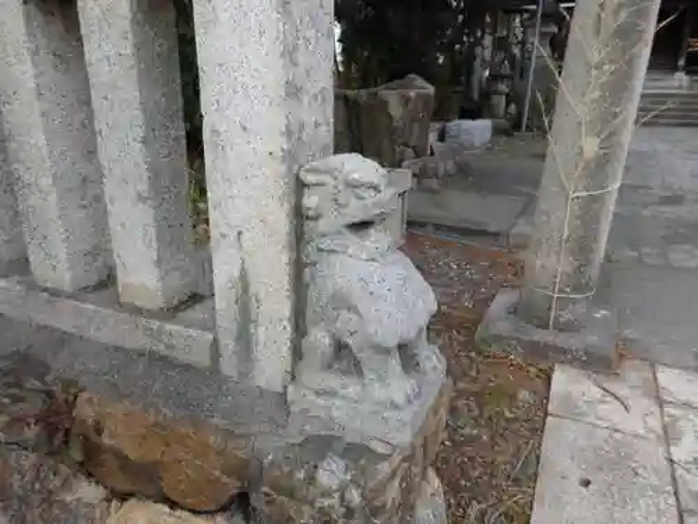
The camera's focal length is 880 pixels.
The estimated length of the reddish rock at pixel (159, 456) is 0.41 metres.
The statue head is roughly 0.19 metres across.
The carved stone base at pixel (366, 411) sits 1.83 metres from the camera.
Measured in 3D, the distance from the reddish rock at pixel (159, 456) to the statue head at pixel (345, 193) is 0.73 metres.
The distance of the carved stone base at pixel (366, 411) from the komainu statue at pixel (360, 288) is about 0.27 metres.
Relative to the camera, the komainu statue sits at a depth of 1.78 metres.
